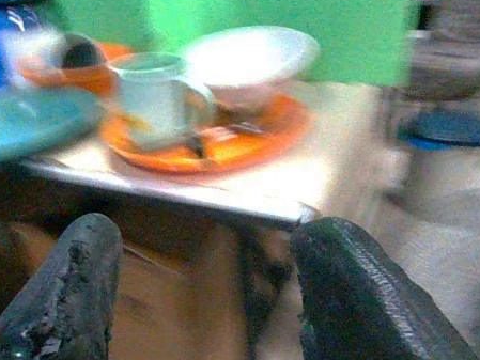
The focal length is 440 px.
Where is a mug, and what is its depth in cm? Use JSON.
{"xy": [154, 89], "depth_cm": 42.2}
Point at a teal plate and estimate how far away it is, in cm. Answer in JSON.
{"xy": [2, 125], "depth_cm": 58.3}
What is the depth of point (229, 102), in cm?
47.0
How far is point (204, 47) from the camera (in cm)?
54.7
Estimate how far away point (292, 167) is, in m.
0.396
